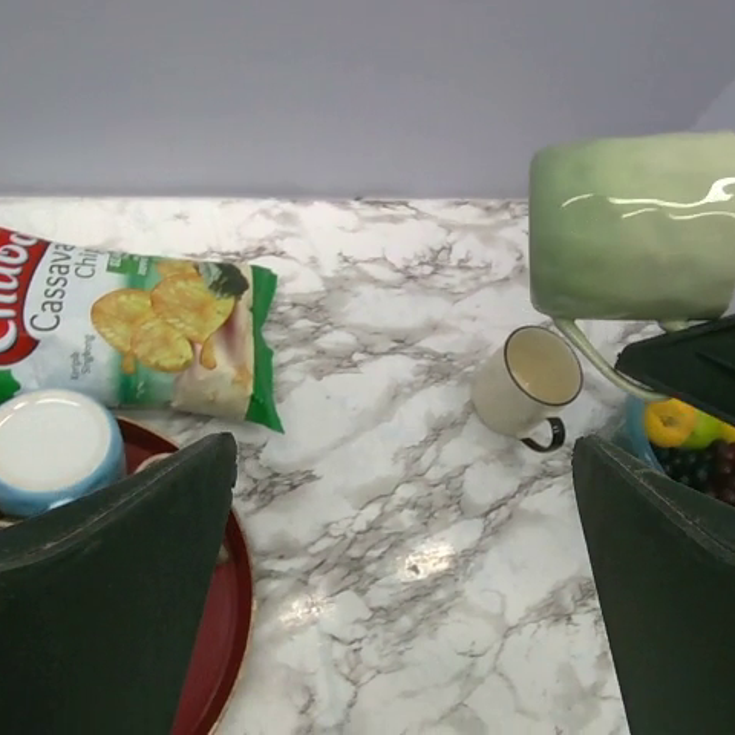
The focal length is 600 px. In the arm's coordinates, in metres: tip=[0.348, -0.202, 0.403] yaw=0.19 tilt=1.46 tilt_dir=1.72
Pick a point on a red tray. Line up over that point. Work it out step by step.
Red tray: at (228, 611)
Where the gripper would land: (233, 657)
Gap right in the picture ≈ -0.008 m
Gap up in the picture ≈ 0.033 m
Picture right, in the arm's axes = (cos(yaw), sin(yaw)) = (cos(0.19), sin(0.19)) = (0.982, 0.189)
Picture up, in the arm's axes = (-sin(yaw), cos(yaw)) = (-0.189, 0.982)
Move = gap right × picture right + gap up × picture up = -0.008 × (0.982, 0.189) + 0.033 × (-0.189, 0.982) = (-0.014, 0.031) m
New position = tip + move = (0.348, -0.202) + (-0.014, 0.031) = (0.334, -0.171) m
Length of the move = √((-0.014)² + 0.031²) = 0.034 m
Lined up before moving (within 0.02 m)? 0.034 ≥ 0.02, so no
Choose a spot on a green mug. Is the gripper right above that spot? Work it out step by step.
Green mug: at (636, 218)
Where the gripper would land: (233, 657)
Gap right in the picture ≈ 0.100 m
Gap up in the picture ≈ 0.125 m
Picture right, in the arm's axes = (cos(yaw), sin(yaw)) = (cos(0.19), sin(0.19)) = (0.982, 0.189)
Picture up, in the arm's axes = (-sin(yaw), cos(yaw)) = (-0.189, 0.982)
Move = gap right × picture right + gap up × picture up = 0.100 × (0.982, 0.189) + 0.125 × (-0.189, 0.982) = (0.075, 0.142) m
New position = tip + move = (0.348, -0.202) + (0.075, 0.142) = (0.423, -0.060) m
Length of the move = √(0.075² + 0.142²) = 0.161 m
Lined up (within 0.02 m)? 0.161 ≥ 0.02, so no
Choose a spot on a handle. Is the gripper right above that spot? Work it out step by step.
Handle: at (558, 432)
Where the gripper would land: (233, 657)
Gap right in the picture ≈ 0.260 m
Gap up in the picture ≈ 0.202 m
Picture right, in the arm's axes = (cos(yaw), sin(yaw)) = (cos(0.19), sin(0.19)) = (0.982, 0.189)
Picture up, in the arm's axes = (-sin(yaw), cos(yaw)) = (-0.189, 0.982)
Move = gap right × picture right + gap up × picture up = 0.260 × (0.982, 0.189) + 0.202 × (-0.189, 0.982) = (0.217, 0.248) m
New position = tip + move = (0.348, -0.202) + (0.217, 0.248) = (0.565, 0.046) m
Length of the move = √(0.217² + 0.248²) = 0.330 m
Lined up (within 0.02 m)? 0.330 ≥ 0.02, so no
